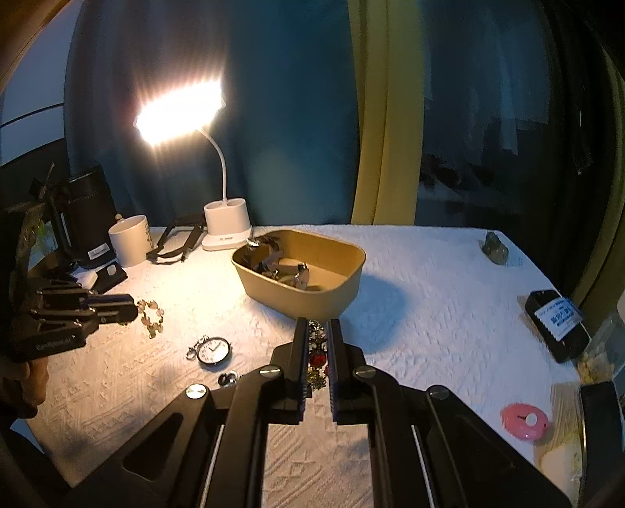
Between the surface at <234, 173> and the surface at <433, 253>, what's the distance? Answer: 0.438 m.
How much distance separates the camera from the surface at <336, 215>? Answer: 0.517 m.
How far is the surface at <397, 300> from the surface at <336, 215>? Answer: 0.274 m.
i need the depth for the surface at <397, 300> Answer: 0.298 m.
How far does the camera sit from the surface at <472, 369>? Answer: 0.191 m.
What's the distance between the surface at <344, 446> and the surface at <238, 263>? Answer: 0.251 m.
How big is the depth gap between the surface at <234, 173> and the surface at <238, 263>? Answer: 0.170 m.
